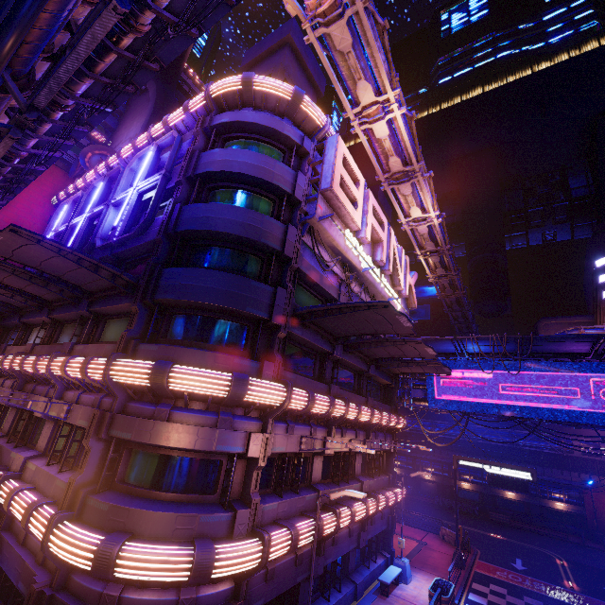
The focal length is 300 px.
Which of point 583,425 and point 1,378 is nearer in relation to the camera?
point 1,378

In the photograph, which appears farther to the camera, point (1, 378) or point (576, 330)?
point (576, 330)

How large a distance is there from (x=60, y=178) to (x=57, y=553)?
29.5 meters

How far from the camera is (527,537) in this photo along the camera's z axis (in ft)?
105

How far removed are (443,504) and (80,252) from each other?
48.2 m

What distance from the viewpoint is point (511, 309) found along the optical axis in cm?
6919

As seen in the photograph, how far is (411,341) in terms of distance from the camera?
15.0 metres

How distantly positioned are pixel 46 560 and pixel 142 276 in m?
9.57

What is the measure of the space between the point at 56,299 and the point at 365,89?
19.4m

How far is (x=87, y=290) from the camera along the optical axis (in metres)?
14.1

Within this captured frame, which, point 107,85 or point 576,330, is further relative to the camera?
point 576,330

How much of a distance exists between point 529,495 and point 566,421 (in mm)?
23977

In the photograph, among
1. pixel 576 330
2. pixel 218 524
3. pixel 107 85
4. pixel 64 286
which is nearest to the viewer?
pixel 218 524

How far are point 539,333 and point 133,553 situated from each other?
202 ft

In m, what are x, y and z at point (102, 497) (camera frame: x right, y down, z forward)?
(-5.95, 5.81, 9.01)

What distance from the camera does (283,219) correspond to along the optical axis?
45.0 ft

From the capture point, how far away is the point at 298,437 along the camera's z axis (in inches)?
500

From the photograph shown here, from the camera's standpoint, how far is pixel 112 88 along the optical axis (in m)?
10.1

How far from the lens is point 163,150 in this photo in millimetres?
16875

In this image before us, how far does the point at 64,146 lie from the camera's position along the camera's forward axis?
13.9 metres

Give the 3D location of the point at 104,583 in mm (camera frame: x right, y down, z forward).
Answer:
(-5442, 7728, 8312)

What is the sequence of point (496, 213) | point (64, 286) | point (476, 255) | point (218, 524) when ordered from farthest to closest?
point (496, 213) > point (476, 255) > point (64, 286) > point (218, 524)

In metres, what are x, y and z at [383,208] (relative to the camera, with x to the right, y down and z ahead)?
(8.24, -9.59, 30.83)
